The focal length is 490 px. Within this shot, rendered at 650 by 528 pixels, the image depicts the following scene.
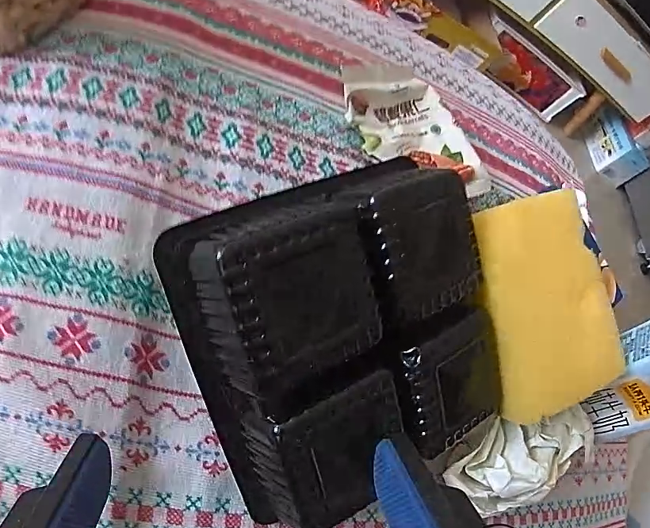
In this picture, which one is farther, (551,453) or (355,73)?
(355,73)

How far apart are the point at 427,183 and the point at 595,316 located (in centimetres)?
10.6

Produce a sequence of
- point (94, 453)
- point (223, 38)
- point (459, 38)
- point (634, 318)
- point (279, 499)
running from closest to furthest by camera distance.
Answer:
point (94, 453) → point (279, 499) → point (223, 38) → point (459, 38) → point (634, 318)

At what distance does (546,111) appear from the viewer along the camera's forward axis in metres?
1.345

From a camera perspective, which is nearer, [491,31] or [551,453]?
[551,453]

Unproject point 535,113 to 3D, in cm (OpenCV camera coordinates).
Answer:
(66.0, -47.0, 136.1)

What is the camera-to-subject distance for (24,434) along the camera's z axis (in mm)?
142

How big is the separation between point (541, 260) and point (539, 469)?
0.321ft

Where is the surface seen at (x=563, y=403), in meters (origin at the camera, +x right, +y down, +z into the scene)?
(0.110, 0.059, 0.195)

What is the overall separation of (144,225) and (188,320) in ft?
0.220

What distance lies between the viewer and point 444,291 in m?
0.182

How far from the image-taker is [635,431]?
23.1cm

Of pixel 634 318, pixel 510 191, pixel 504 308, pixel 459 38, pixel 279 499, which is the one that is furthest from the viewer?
pixel 634 318

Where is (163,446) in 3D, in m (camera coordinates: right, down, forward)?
(-0.062, 0.071, 0.172)

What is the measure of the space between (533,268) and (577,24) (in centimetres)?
117.5

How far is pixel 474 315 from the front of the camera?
195mm

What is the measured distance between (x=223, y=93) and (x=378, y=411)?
19.3cm

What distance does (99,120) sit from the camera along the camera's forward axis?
0.685ft

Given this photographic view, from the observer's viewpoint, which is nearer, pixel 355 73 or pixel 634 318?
pixel 355 73

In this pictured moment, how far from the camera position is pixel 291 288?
14.6 centimetres

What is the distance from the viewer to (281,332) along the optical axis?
0.144 meters

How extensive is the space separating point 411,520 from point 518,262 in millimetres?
141

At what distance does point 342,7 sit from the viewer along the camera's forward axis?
0.366 meters
